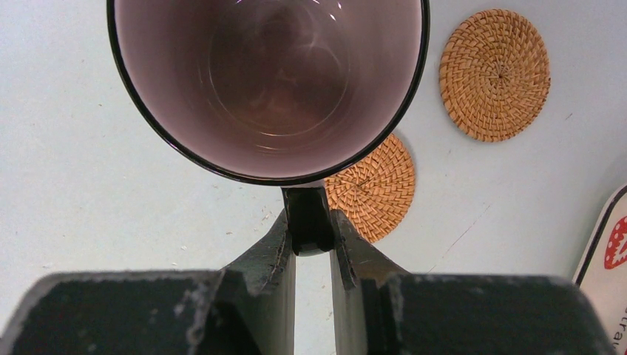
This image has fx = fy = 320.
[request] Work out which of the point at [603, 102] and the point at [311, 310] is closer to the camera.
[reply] point at [311, 310]
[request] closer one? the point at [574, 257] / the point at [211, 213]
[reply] point at [211, 213]
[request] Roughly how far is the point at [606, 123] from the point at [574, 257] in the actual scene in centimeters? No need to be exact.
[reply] 13
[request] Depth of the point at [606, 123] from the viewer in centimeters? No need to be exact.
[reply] 30
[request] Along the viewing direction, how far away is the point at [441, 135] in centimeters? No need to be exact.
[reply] 26
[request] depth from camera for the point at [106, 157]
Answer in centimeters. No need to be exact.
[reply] 21
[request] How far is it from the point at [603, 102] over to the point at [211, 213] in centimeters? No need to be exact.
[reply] 37
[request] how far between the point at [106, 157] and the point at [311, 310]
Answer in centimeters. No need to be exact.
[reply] 19
